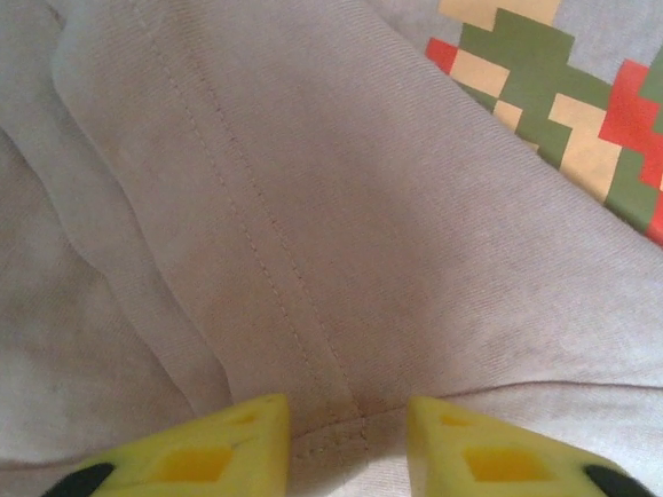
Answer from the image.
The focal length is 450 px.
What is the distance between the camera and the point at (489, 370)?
Approx. 0.108 m
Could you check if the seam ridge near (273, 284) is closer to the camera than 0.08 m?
No
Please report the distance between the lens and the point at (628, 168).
Approx. 0.113 m
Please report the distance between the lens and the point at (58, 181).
Approx. 0.103 m
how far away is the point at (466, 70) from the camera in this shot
Approx. 0.109 m
